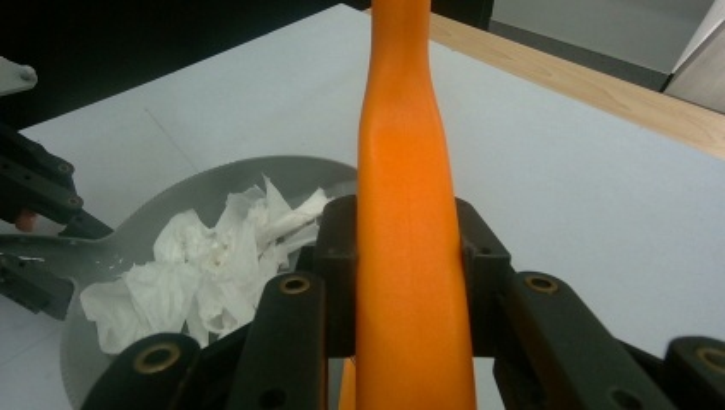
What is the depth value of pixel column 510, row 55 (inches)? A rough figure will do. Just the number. 17
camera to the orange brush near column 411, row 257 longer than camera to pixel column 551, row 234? no
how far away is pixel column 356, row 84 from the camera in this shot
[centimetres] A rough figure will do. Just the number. 38
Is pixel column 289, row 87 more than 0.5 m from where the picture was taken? no
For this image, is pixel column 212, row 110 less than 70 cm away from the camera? yes
